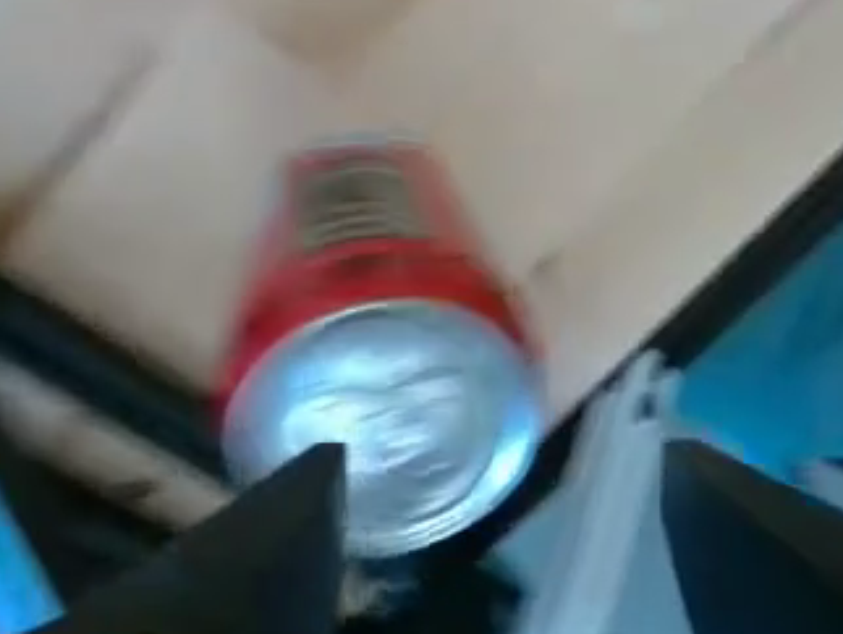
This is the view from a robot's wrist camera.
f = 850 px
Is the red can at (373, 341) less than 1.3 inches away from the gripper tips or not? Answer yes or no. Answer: No.
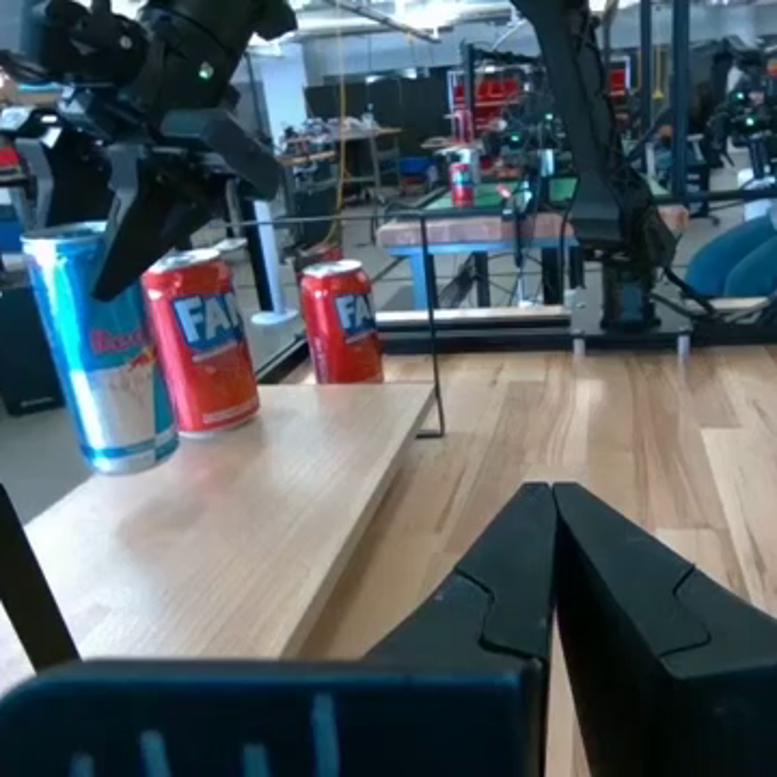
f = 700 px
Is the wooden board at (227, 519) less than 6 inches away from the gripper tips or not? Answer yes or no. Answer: No.
